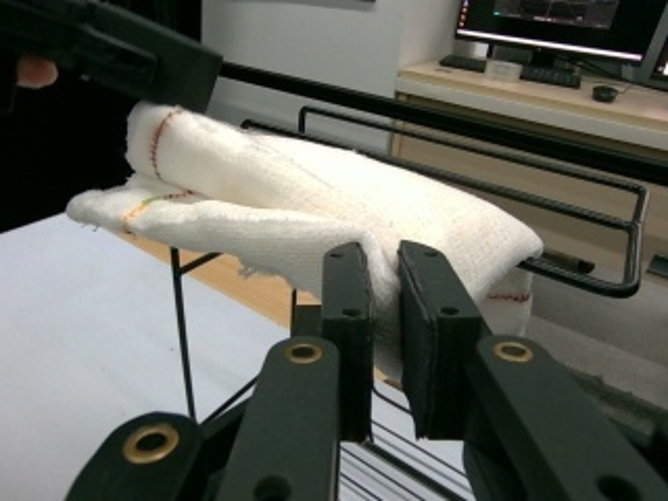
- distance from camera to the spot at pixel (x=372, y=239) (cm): 10.8
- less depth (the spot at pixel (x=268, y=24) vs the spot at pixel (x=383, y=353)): spot at pixel (x=383, y=353)
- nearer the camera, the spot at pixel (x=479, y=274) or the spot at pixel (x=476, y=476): spot at pixel (x=476, y=476)
